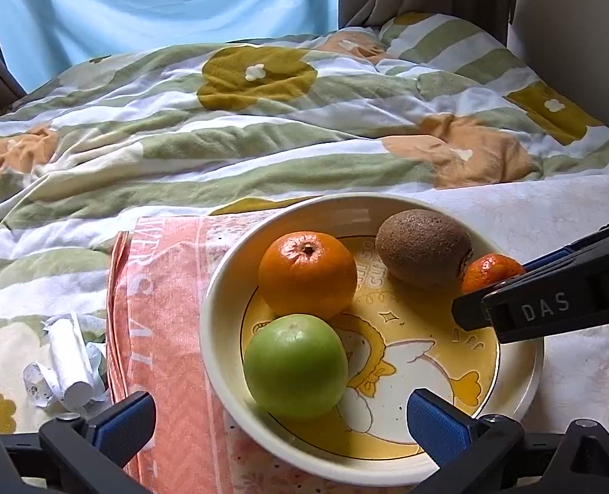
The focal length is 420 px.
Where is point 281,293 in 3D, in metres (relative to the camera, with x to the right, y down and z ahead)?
(-0.013, 0.026, 0.231)

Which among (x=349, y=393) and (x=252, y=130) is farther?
(x=252, y=130)

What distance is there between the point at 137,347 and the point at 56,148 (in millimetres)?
720

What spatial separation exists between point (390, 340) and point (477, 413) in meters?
0.07

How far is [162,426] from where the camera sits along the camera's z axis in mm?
212

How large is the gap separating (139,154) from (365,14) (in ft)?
2.87

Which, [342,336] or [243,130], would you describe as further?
[243,130]

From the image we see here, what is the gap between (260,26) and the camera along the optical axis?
130.1 centimetres

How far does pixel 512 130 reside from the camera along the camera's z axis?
28.94 inches

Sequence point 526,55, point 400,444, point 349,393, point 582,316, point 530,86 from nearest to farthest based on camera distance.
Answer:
1. point 582,316
2. point 400,444
3. point 349,393
4. point 530,86
5. point 526,55

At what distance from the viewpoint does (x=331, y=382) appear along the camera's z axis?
0.627 ft

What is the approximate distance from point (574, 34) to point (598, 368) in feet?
3.94

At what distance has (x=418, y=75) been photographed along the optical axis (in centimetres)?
84.3

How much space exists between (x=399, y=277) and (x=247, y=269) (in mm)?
96

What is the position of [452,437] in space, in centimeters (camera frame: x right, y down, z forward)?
(4.1, 5.0, 10.1)

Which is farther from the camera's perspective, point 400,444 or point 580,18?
point 580,18

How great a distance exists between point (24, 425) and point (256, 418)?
0.39m

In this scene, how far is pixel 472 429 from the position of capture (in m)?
0.09

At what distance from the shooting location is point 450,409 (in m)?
0.11

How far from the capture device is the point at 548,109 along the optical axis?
821 millimetres

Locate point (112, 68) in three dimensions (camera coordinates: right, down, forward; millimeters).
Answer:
(-500, -495, 975)

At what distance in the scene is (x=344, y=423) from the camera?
20.8cm

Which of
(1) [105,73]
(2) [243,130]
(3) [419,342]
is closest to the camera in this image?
(3) [419,342]
